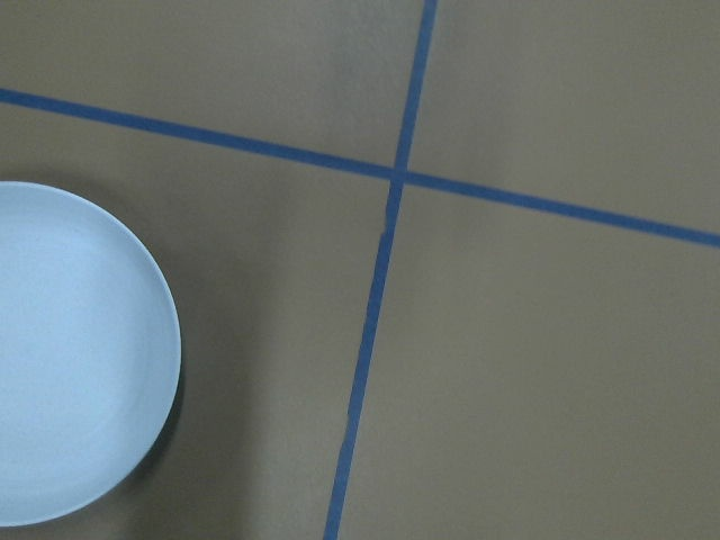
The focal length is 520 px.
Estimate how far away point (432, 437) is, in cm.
39.3
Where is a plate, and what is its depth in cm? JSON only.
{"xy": [91, 329], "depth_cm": 37.4}
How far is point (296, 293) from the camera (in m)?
0.390
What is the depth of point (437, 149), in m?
0.401
